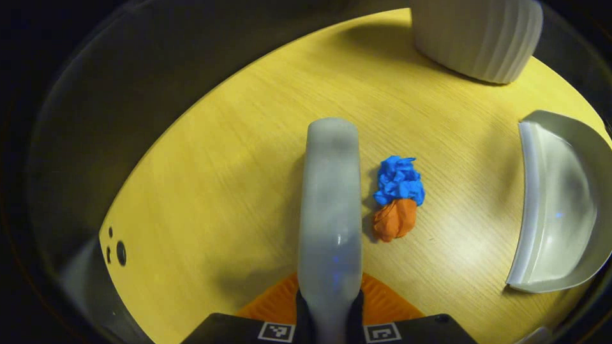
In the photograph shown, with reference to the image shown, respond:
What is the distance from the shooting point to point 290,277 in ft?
0.398

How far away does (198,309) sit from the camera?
14.6cm

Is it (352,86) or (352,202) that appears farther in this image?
(352,86)

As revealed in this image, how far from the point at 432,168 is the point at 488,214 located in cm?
7.0

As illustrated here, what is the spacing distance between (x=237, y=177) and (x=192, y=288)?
0.477 feet

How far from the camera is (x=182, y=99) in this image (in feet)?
0.816

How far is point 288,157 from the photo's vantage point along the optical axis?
0.184 meters

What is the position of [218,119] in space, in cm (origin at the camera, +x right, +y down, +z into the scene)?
(-11.3, -7.7, 23.8)

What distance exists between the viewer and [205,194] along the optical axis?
0.195 metres

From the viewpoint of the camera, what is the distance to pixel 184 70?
0.697 feet

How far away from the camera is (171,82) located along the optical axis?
211mm

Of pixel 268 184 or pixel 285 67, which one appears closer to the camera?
pixel 268 184

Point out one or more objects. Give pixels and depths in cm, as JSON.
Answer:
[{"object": "table", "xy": [225, 171], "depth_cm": 19.9}]

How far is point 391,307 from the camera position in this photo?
0.079 m

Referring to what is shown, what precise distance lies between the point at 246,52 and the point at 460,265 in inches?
15.21

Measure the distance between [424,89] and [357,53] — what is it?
0.110m

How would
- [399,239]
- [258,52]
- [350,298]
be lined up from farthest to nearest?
[258,52], [399,239], [350,298]

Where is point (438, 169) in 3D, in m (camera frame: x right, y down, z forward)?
(0.109, -0.004, 0.144)
